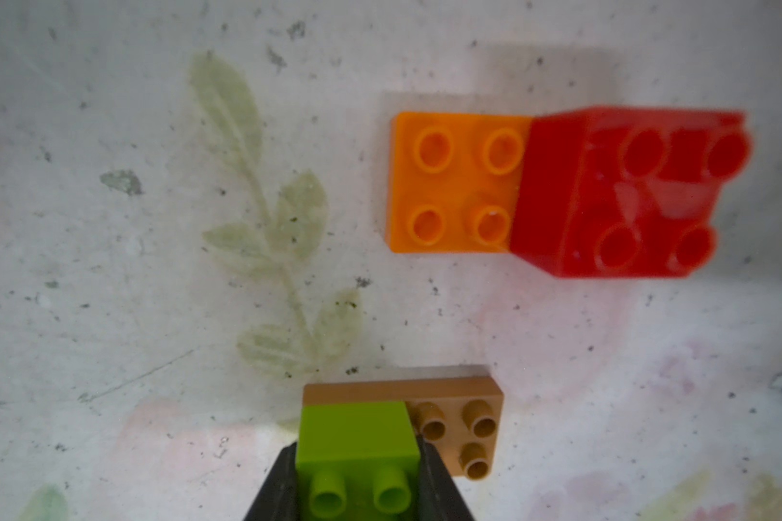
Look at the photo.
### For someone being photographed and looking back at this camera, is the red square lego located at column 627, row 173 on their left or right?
Left.

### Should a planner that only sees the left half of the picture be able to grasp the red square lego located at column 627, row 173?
No.

